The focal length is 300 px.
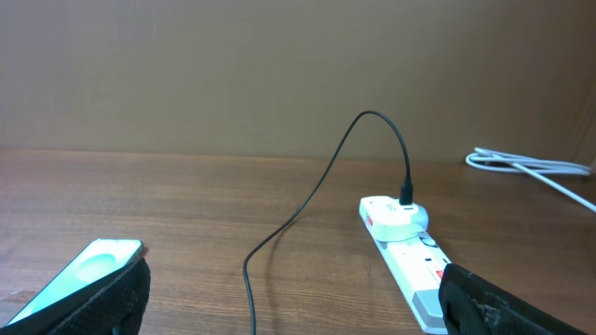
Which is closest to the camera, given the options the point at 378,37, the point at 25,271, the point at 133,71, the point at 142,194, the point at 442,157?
the point at 25,271

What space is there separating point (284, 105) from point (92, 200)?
0.375 m

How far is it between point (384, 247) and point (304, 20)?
0.412 metres

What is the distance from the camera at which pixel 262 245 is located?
0.390m

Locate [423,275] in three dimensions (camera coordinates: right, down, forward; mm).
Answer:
(132, 113, 310)

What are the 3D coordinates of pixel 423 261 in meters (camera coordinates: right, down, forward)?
(0.140, 0.104, 0.330)

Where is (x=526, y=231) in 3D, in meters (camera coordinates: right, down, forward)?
(0.325, 0.091, 0.421)

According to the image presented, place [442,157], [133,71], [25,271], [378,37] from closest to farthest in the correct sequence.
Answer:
[25,271] → [378,37] → [133,71] → [442,157]

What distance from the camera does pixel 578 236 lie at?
0.411 m

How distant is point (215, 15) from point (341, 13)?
227 mm

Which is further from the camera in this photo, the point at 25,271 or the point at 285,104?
the point at 285,104

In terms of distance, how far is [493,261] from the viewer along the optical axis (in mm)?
364

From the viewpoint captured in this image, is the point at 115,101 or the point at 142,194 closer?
the point at 142,194

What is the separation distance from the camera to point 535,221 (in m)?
0.444

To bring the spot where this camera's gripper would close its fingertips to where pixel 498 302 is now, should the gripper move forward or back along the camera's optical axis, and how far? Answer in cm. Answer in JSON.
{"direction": "back", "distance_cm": 2.6}

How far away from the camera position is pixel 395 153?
64.1cm

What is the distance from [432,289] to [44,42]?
777mm

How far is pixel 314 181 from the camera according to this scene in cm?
54.7

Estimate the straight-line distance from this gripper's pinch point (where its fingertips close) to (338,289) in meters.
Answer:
0.254

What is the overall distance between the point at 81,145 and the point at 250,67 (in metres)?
0.430

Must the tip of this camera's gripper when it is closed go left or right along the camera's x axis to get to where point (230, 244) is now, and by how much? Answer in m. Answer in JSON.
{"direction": "left", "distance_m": 0.084}

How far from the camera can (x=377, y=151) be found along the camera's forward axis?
64.1 cm

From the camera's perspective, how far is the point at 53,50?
58.9 centimetres

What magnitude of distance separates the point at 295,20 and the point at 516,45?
401 millimetres

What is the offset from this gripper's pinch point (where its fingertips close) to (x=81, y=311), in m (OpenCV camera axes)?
(-0.047, -0.003, -0.029)

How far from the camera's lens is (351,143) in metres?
0.637

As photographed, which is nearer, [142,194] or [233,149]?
[142,194]
